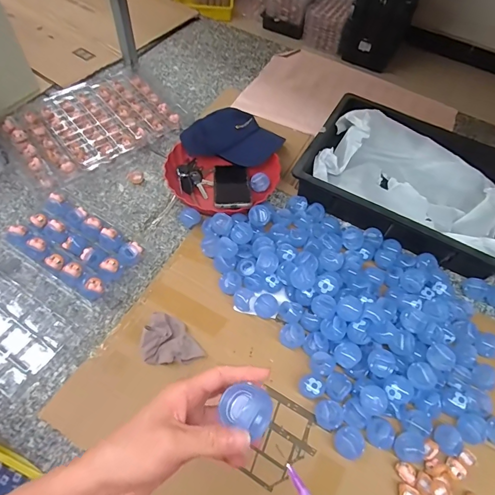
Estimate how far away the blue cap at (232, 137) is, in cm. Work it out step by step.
Opposite edges: (187, 128), (282, 146)
Physical size ≈ 22.7 cm
Apparent size = √((282 − 187)² + (146 − 128)²) = 97 px
Focal length ≈ 360 px
Depth = focal length × physical size / apparent size = 360 × 22.7 / 97 = 84.2 cm
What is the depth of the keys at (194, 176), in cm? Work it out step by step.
Opposite edges: (180, 164), (207, 199)
Physical size ≈ 9.7 cm
Apparent size = √((207 − 180)² + (199 − 164)²) = 44 px
Depth = focal length × physical size / apparent size = 360 × 9.7 / 44 = 79.4 cm
